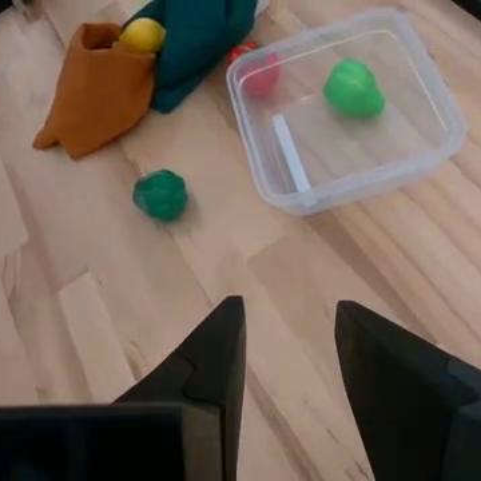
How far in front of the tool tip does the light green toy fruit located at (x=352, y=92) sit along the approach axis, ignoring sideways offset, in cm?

33.3 centimetres

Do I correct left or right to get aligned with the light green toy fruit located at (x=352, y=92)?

right

